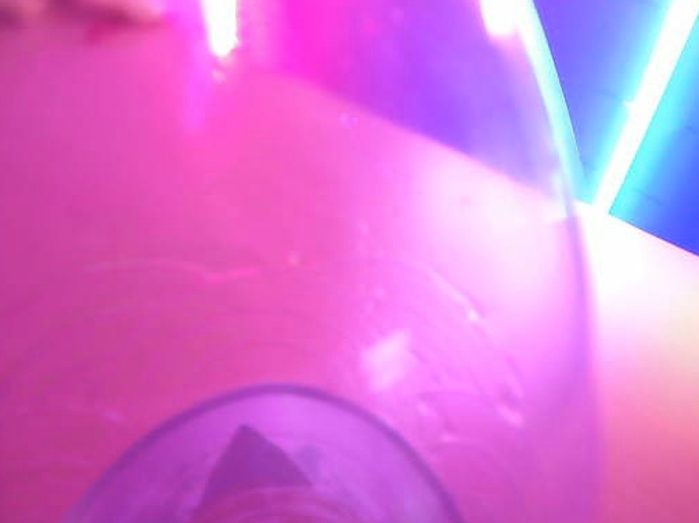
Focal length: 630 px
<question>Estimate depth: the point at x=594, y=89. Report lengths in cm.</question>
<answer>I'd estimate 175.0 cm.</answer>
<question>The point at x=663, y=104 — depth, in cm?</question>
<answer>About 165.8 cm from the camera.</answer>
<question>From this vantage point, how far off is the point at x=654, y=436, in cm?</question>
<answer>It's roughly 35.0 cm from the lens.</answer>
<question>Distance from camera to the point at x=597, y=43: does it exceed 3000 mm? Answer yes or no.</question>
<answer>no</answer>
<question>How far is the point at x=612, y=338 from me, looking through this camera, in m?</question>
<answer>Its depth is about 0.424 m.</answer>
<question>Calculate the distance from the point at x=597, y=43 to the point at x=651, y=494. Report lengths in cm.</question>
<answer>That's roughly 164.0 cm.</answer>
